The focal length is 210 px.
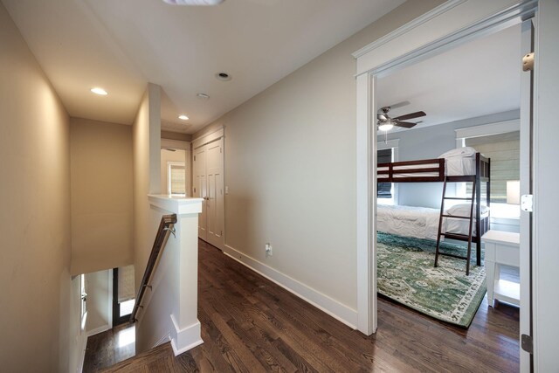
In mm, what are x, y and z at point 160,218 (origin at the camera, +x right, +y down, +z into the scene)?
(-1188, 322, 2117)

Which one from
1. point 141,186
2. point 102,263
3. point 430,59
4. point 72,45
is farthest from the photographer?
point 102,263

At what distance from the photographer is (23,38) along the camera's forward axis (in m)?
1.65

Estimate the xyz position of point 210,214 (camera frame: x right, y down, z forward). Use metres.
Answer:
(-1.34, 0.54, 4.14)

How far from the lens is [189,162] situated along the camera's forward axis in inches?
195

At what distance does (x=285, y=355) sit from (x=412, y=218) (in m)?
3.52

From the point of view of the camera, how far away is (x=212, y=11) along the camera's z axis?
1457 millimetres

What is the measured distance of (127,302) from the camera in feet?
18.6

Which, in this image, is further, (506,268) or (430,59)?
(506,268)

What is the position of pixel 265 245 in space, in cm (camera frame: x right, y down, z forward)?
(-19, 76, 273)

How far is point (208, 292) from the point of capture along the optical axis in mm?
2312

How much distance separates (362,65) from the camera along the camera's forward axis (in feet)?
5.32

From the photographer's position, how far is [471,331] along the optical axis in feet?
5.48

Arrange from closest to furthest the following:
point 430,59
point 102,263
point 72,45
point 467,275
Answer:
point 72,45 → point 430,59 → point 467,275 → point 102,263

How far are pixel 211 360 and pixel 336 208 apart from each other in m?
1.43

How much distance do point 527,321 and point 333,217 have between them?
1.19m

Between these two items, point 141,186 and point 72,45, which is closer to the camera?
point 72,45

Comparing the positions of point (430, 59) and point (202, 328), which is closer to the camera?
point (202, 328)

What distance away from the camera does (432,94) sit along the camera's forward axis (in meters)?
3.14

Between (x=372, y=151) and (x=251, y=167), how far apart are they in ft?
5.71

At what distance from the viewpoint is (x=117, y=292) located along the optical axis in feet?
17.9

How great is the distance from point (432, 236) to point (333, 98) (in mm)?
3255

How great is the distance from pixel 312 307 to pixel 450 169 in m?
3.10
